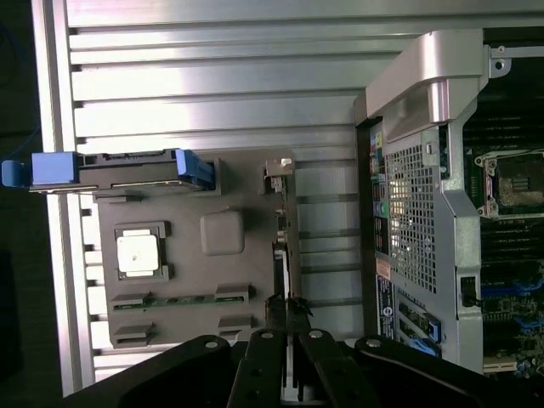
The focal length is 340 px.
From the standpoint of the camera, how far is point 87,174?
218 mm

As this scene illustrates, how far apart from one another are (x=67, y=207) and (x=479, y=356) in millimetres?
410

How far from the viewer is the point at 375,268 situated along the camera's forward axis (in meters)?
0.367

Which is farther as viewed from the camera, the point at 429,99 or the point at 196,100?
the point at 196,100

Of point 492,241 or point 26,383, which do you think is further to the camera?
point 26,383

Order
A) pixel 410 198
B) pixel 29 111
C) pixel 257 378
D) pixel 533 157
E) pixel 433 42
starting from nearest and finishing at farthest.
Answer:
pixel 257 378, pixel 433 42, pixel 410 198, pixel 533 157, pixel 29 111

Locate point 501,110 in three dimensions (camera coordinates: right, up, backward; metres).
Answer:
(0.250, 0.105, -0.360)

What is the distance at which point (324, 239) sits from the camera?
15.04 inches

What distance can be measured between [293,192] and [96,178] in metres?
0.206

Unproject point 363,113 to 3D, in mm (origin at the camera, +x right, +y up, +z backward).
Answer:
(93, 95, -337)

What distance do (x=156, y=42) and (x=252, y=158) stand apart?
167 mm

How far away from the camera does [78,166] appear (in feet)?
0.713

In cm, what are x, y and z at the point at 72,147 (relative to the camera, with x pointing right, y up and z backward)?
(-22.1, 6.7, -36.9)

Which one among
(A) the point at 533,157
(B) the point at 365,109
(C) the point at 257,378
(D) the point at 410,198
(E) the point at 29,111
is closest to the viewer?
(C) the point at 257,378

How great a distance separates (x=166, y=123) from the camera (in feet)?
1.220

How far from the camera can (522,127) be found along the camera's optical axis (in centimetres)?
36.2

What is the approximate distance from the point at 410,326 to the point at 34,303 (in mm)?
1397

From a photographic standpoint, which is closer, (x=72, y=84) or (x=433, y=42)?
(x=433, y=42)

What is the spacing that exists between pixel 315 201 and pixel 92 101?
274 millimetres

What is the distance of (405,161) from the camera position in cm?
27.9

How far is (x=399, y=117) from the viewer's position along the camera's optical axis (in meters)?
0.312

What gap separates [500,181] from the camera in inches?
14.31

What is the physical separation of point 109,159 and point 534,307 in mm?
453
